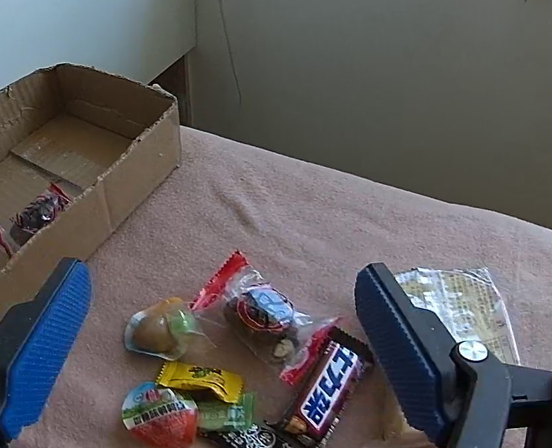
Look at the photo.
Prompt: In this image, which is closer: pixel [102, 92] or pixel [462, 9]?
Response: pixel [102, 92]

Prompt: Which sits further from the lens, pixel [148, 345] or pixel [451, 46]?
Response: pixel [451, 46]

Prompt: Give the depth of pixel [191, 320] relative to the camera.
Response: ~0.235 m

